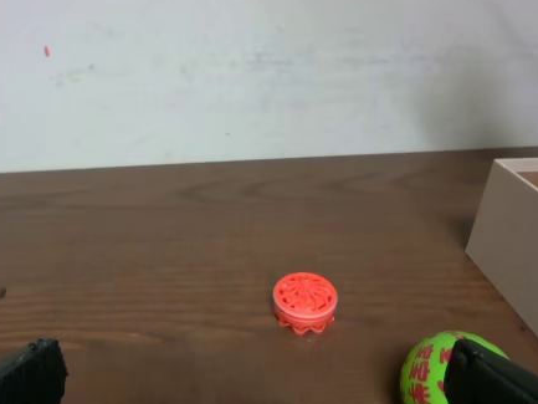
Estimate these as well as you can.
Query: If the green ball seen at <425, 364> were pushed sideways until it fit snugly against the orange disc seen at <303, 292>, which way would it travel in the photo, right or left?
Result: Left
Query: If a bug swapped left and right in a detector, which object would it wrongly call the left one, the green ball seen at <425, 364> or the orange disc seen at <303, 292>?
Result: The green ball
